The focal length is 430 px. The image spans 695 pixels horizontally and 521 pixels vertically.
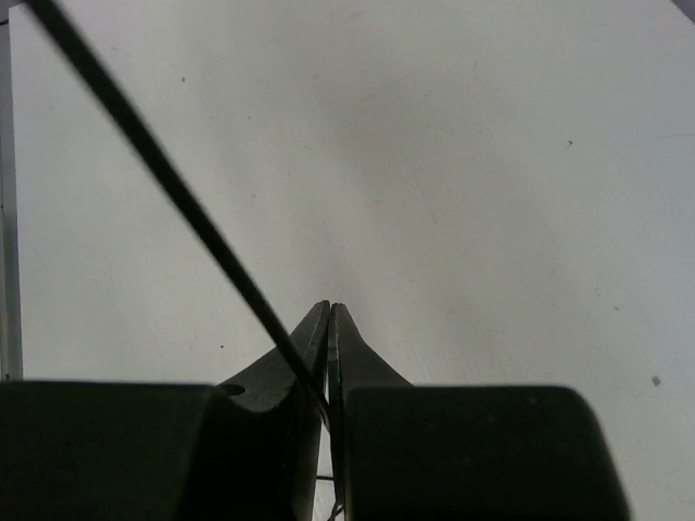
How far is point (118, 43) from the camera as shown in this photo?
0.51 m

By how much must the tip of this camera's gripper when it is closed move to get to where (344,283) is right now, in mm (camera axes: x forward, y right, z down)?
(212, 4, -2)

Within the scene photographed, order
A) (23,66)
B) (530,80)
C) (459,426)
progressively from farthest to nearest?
(23,66)
(530,80)
(459,426)

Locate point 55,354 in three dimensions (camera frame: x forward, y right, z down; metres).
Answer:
(0.378, -0.262, 0.078)

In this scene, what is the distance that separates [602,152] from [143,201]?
43.1 centimetres

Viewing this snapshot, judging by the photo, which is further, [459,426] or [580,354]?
[580,354]

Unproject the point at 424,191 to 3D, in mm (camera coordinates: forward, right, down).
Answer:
(381, 68, -68)

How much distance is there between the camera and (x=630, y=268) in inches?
12.97

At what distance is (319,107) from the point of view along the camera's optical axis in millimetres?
433

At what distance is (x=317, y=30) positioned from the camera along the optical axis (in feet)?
1.55

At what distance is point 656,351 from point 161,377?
386mm

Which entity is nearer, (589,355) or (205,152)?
(589,355)

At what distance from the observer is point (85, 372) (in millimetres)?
367

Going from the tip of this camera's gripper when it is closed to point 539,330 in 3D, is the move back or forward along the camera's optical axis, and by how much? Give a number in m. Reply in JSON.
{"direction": "forward", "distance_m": 0.175}

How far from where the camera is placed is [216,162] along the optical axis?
427 mm

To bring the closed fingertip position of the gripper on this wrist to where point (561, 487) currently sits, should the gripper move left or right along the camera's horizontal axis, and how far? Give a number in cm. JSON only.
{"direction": "right", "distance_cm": 2.1}

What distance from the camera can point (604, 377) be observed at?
1.002ft

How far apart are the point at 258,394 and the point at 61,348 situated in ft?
1.29

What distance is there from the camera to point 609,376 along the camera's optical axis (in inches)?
12.02

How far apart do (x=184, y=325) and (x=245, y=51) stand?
31.4 centimetres

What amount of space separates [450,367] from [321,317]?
214mm

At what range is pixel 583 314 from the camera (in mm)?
323

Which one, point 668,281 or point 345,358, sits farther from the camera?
point 668,281

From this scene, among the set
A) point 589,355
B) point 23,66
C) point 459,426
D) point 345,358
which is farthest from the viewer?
point 23,66

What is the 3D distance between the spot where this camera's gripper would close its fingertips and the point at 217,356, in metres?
0.24

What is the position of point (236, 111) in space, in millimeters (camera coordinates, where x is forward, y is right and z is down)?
(447, -118, -165)
